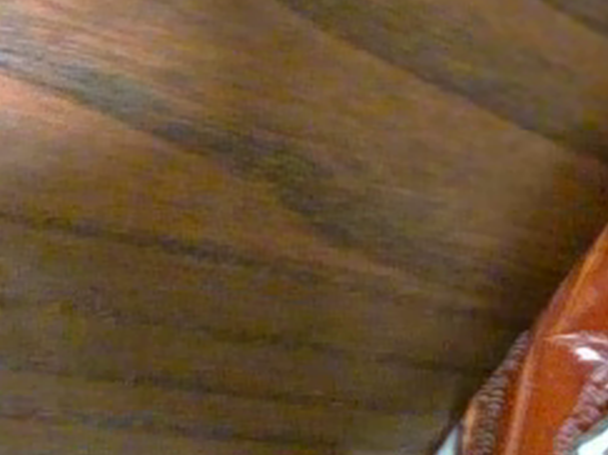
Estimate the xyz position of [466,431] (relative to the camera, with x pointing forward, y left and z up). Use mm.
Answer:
(91, -19, -23)

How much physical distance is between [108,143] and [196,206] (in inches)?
0.41

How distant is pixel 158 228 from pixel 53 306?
0.042 ft

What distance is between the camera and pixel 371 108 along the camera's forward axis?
9.0 centimetres

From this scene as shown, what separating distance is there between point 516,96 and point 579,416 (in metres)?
0.037

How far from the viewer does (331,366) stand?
0.310 ft

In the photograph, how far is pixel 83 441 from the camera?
3.55 inches

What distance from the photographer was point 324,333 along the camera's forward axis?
0.094m

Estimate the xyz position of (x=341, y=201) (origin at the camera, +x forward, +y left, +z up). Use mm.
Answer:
(91, -5, 3)

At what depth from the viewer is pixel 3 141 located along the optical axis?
8.3 centimetres

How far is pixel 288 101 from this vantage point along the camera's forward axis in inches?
3.46

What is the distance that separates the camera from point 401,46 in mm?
89

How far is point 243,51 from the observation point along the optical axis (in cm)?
8.6

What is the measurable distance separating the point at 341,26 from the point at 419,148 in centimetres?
1.6

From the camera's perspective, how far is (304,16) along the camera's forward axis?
8.7 cm

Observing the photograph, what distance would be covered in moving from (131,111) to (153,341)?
24mm

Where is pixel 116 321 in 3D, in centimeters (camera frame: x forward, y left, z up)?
(8.9, 1.9, -1.0)
